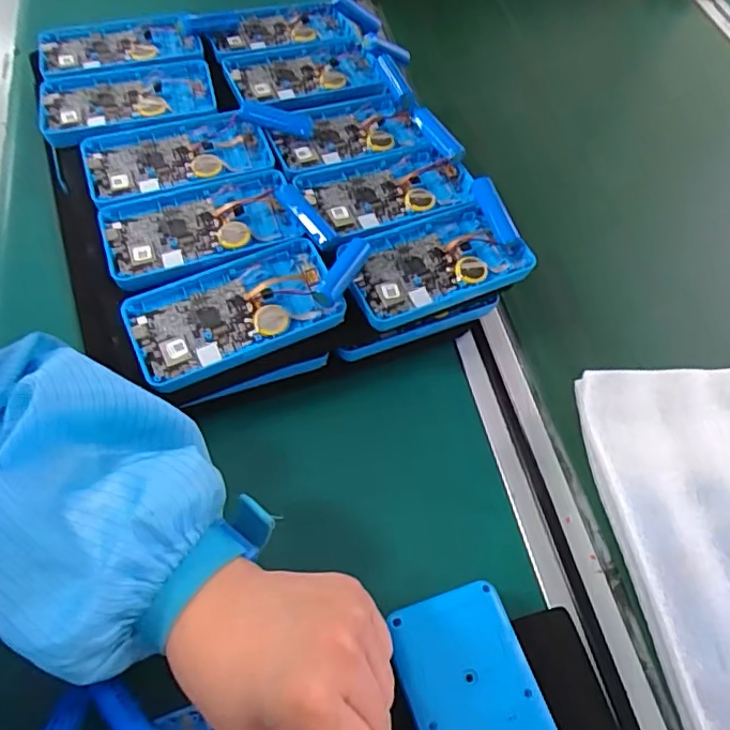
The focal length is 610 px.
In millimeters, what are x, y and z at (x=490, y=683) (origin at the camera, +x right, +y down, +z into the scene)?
(61, 154, 293)

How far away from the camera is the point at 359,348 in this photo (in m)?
0.390

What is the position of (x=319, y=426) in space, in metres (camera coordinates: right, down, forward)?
(-0.029, 0.039, 0.384)

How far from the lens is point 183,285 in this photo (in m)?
0.364

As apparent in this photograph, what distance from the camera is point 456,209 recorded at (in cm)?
41.6

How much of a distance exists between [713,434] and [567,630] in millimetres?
160

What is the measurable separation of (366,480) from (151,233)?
0.669ft

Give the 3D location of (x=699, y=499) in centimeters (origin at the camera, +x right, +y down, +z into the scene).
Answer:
(19.6, 7.9, 35.5)

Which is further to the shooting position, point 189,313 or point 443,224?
point 443,224

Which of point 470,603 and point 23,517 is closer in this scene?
point 23,517

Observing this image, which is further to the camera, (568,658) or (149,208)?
(149,208)

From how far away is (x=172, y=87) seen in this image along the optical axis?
0.445 meters

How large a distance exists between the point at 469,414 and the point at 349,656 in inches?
7.92

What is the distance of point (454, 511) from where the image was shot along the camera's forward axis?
36.6 centimetres

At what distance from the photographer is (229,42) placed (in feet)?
1.590

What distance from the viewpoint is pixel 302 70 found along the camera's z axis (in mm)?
477

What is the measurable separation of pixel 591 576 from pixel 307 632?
0.640 ft

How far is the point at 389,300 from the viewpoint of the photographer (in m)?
0.371

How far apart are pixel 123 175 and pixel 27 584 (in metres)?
0.265

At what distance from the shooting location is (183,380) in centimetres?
33.8

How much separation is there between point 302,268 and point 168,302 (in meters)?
0.083

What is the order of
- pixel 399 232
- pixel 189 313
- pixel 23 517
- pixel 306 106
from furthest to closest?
pixel 306 106 > pixel 399 232 > pixel 189 313 > pixel 23 517

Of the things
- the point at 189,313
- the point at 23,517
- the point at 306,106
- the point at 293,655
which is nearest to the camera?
the point at 293,655
